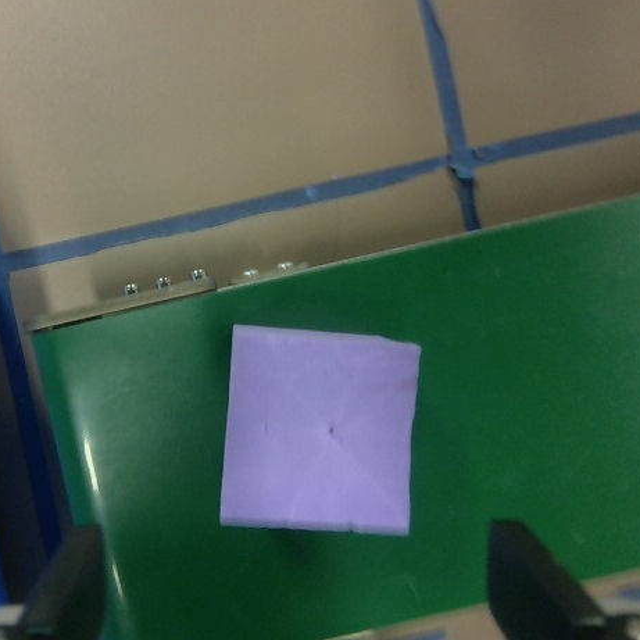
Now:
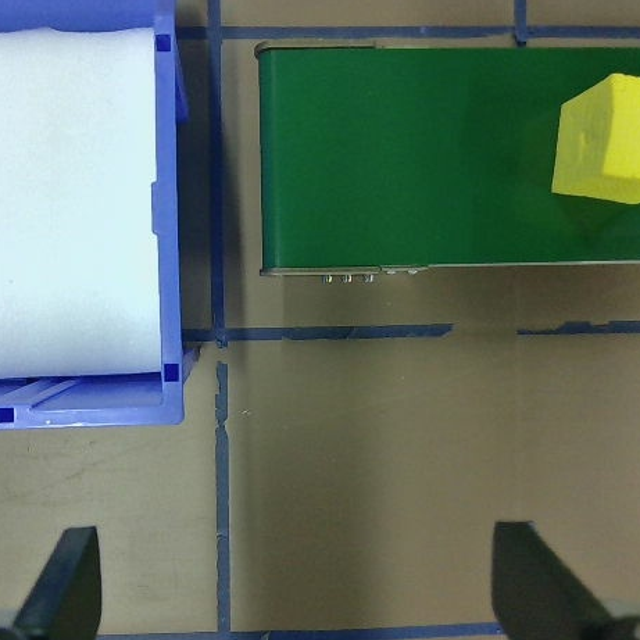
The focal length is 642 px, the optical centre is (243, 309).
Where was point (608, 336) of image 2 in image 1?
out of view
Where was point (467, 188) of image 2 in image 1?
[418, 492]
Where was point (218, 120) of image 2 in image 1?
[28, 394]
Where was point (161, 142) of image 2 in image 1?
out of view
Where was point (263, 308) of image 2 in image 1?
out of view
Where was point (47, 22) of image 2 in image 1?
out of view
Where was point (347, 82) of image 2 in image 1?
[181, 357]
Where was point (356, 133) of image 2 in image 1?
[212, 440]
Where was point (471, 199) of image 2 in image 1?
[429, 510]
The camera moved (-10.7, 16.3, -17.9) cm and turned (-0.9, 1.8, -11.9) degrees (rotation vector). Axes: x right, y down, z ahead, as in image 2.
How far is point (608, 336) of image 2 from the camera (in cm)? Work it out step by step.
In image 1: out of view, so can't triangulate
Depth by eye ≈ 50.6 cm
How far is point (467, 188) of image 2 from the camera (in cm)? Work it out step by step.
In image 1: (418, 492)
Lens distortion: small
Corrected for the turn = (418, 492) rotated by (0.9, -1.8, 11.9) degrees = (356, 510)
Disparity in y = 510 - 188 = 322 px
Pixels from centre = 510 - 309 = 201 px
Depth = (focal length · move down - pixels from centre · move ahead) / disparity = (642 · 16.3 - 201 · (-17.9)) / 322 = (10464.6 - (-3597.9)) / 322 = 14062.5 / 322 = 43.7 cm
